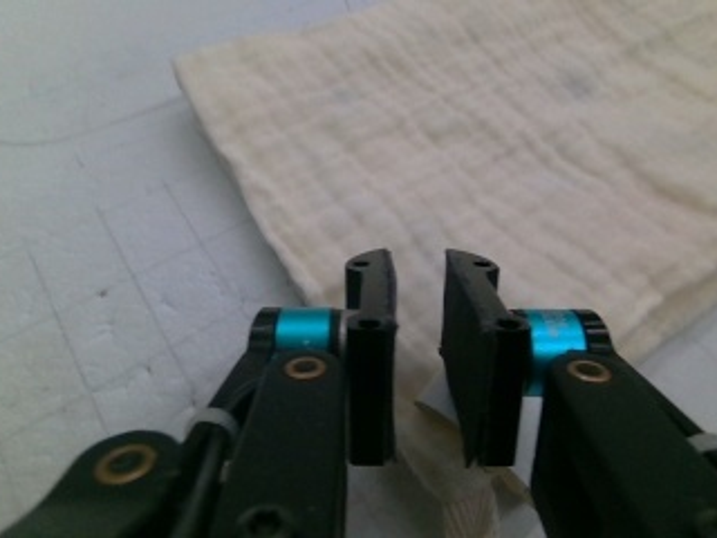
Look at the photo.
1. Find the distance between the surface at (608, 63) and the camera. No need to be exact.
8 inches
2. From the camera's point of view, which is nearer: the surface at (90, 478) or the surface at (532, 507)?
The surface at (90, 478)
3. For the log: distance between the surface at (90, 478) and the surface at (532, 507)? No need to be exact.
3 inches
